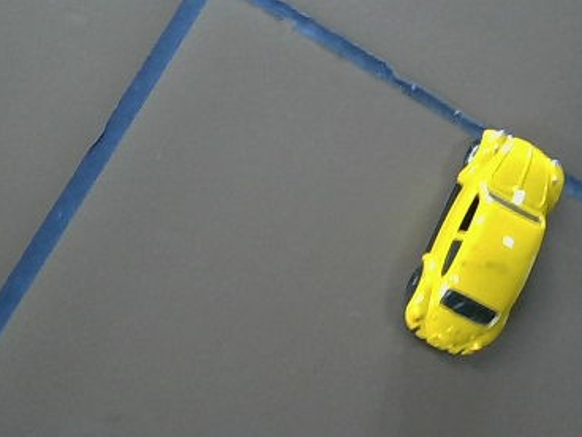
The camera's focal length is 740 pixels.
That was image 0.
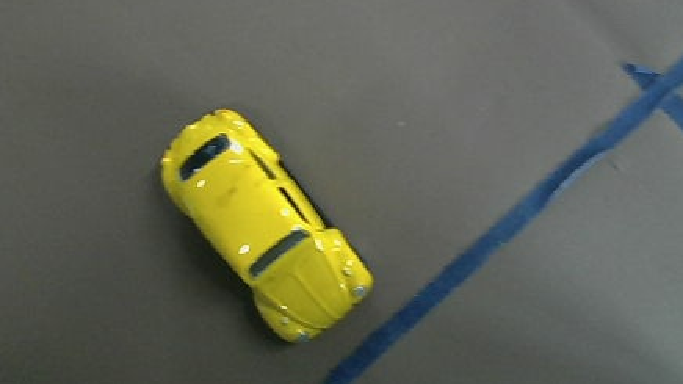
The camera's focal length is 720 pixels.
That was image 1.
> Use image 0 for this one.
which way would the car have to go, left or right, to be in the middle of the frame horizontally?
Left
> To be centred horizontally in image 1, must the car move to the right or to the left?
Right
